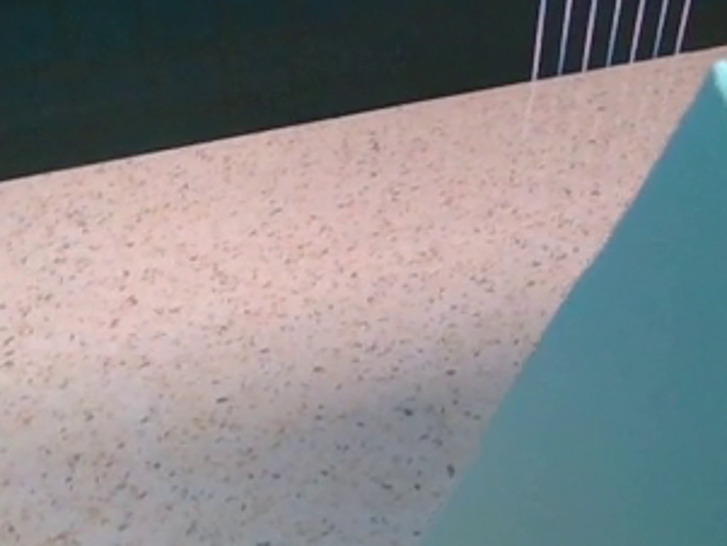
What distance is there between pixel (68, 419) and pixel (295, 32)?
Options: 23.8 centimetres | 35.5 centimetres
23.8 centimetres
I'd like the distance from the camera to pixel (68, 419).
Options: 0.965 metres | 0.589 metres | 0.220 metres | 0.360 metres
0.360 metres
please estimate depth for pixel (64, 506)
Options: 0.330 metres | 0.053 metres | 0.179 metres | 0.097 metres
0.330 metres
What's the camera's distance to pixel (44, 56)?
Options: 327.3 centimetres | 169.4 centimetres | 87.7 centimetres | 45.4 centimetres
45.4 centimetres
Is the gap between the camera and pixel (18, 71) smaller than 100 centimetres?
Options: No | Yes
Yes
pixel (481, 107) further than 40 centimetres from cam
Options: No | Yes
Yes
